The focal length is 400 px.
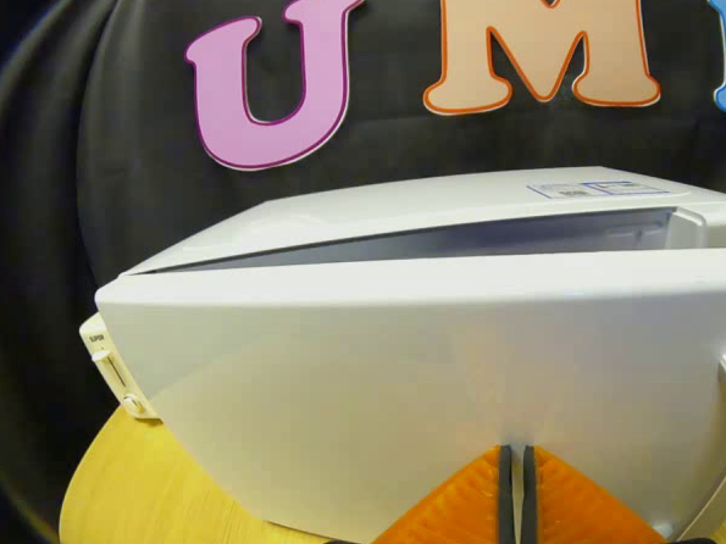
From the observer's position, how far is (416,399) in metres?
0.126

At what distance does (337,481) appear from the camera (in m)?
0.169

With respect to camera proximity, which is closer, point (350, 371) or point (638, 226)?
point (350, 371)

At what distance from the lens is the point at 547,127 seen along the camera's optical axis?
1.463 feet

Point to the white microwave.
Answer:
(466, 215)

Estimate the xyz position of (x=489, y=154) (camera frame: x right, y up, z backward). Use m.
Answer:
(0.159, 0.181, -0.479)

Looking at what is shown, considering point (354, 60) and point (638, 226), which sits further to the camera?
point (354, 60)

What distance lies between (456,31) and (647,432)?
1.741ft

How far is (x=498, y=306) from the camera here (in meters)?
0.102

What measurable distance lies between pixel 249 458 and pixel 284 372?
90 millimetres

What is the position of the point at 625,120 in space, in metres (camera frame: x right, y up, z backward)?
(0.340, 0.253, -0.413)

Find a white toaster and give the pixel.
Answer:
(107,368)

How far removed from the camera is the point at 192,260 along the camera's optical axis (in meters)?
0.204

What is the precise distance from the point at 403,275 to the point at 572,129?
467mm

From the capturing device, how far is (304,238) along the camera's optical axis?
7.50 inches

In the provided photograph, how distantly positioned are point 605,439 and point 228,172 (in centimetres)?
59.6

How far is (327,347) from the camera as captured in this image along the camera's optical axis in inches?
5.02

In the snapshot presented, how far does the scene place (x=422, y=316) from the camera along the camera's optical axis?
11.1 cm

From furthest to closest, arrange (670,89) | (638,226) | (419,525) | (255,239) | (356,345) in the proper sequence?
(670,89) → (255,239) → (638,226) → (356,345) → (419,525)
